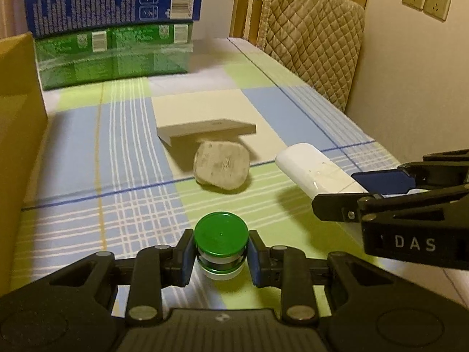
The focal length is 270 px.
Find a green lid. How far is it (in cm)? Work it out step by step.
Location: (221, 235)
Endpoints: (194, 234), (248, 234)
Size in the image = 248 - 194 = 54 px
Physical size: about 2.8 cm
Distance = focal length * physical size / size in the image = 270 * 2.8 / 54 = 14.0 cm
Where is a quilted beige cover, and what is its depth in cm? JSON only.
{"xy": [312, 29], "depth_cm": 64.2}
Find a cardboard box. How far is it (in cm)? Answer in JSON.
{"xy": [83, 1], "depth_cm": 29.8}
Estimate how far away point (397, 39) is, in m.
0.656
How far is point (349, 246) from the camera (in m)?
0.224
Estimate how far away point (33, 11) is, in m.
0.271
